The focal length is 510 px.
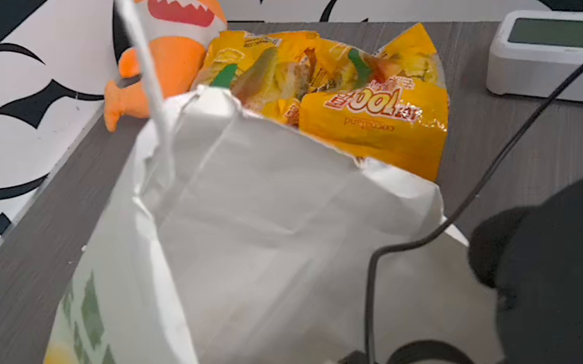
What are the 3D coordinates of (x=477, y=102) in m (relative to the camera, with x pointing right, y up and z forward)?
(0.184, 0.072, 0.546)

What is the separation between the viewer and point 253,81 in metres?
0.556

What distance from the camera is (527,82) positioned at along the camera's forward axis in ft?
1.714

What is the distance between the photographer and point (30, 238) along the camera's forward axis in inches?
20.76

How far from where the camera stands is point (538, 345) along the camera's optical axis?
10.6 centimetres

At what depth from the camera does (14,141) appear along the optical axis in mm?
579

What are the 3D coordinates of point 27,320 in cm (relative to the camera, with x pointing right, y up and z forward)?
(-25.2, -12.3, 45.3)

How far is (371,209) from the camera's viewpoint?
216mm

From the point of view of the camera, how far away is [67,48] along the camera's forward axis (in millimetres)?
650

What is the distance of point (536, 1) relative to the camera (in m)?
0.676

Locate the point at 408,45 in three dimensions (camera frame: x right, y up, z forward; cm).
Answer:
(10.8, 11.9, 51.6)

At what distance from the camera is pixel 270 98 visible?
1.743 ft

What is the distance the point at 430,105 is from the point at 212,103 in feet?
1.004
